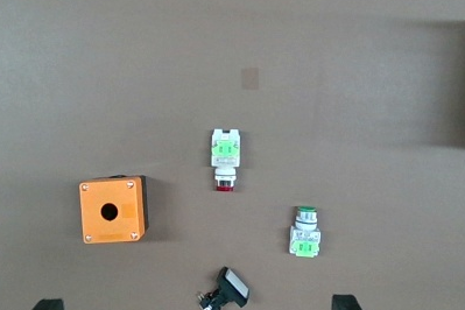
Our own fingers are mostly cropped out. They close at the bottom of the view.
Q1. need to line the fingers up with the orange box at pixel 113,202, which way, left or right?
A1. left

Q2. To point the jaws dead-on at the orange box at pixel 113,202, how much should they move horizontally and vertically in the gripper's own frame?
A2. 135 millimeters to the left; 54 millimeters down

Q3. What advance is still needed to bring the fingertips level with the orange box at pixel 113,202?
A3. ~395 millimeters

